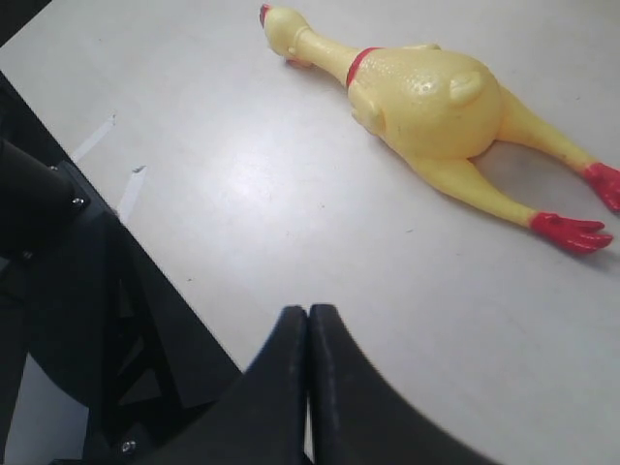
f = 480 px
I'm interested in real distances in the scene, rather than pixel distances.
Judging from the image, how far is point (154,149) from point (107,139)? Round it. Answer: 3 in
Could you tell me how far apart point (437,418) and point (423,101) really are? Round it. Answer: 8 in
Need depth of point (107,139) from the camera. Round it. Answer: 23 in
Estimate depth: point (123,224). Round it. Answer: 19 in
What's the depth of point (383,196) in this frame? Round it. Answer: 15 in
